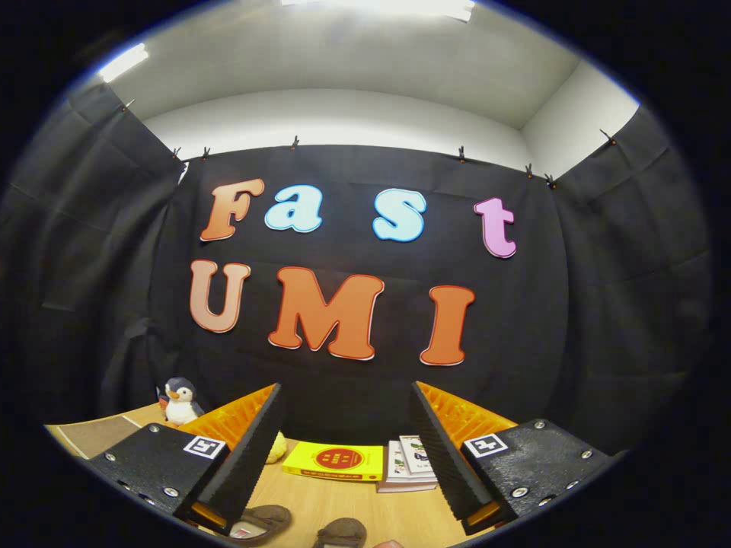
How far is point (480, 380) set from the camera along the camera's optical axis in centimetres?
77.6

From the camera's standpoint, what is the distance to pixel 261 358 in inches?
31.97

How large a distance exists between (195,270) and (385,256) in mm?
825

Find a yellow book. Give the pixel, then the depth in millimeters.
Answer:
(334, 461), 489 millimeters

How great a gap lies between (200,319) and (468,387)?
1.105m

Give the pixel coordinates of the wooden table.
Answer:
(328, 499)

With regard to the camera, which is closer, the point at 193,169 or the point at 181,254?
the point at 181,254

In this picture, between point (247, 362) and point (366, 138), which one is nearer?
point (247, 362)

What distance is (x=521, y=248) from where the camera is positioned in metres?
0.918

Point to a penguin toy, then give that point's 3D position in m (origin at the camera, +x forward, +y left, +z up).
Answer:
(180, 403), at (0.508, 0.562, -0.451)

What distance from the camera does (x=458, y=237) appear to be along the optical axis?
928 mm

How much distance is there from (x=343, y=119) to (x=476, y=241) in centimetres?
140.9

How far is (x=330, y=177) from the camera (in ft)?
3.375

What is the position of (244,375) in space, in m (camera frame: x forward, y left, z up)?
(0.795, 0.454, -0.441)

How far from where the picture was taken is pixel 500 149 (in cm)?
150.2

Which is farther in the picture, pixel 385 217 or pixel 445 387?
pixel 385 217

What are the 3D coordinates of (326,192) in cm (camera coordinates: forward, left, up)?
(100.0, 16.2, 39.6)

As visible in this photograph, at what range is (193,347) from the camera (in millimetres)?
839

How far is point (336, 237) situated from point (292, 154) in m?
0.626

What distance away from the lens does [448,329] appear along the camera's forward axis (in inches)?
32.82
